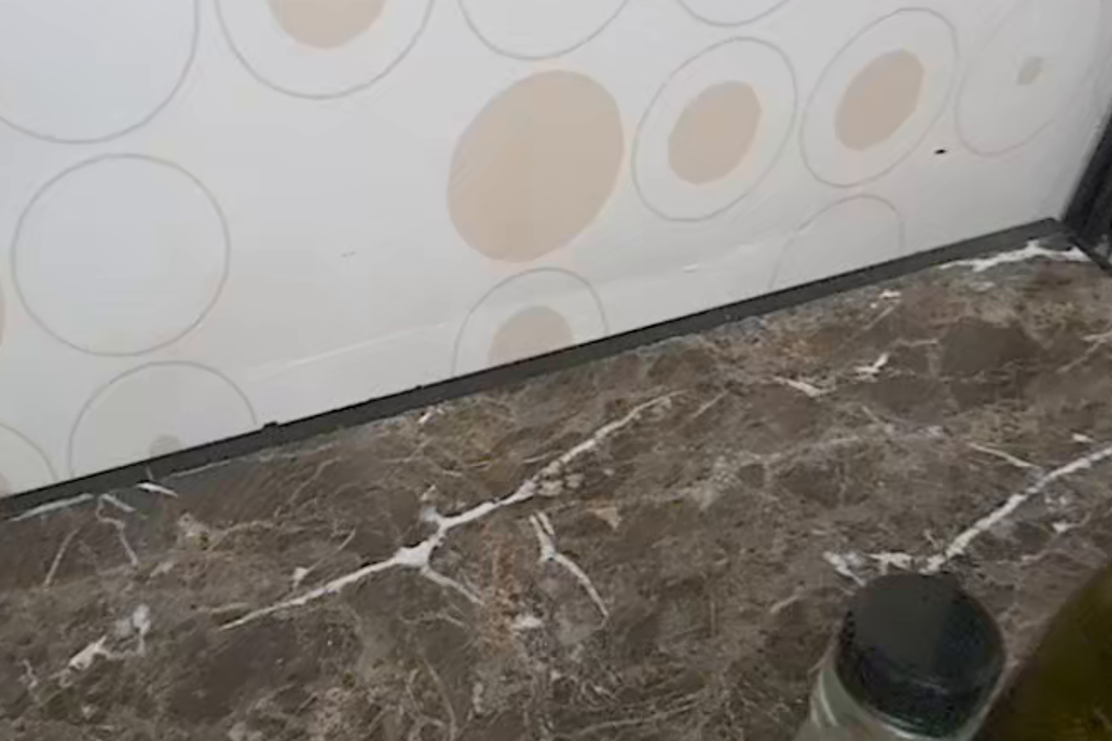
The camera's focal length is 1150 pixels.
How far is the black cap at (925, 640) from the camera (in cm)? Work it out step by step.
Actual size ≈ 2.8 cm
Endpoints: (878, 711), (961, 588)
Size in pixels = √((961 − 878)² + (711 − 588)²) = 148 px
Distance from the camera = focal length × actual size ÷ size in pixels = 1150 × 2.8 ÷ 148 = 21.8 cm
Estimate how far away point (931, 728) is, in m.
0.209
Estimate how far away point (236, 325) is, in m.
0.611
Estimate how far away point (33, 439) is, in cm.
60.5
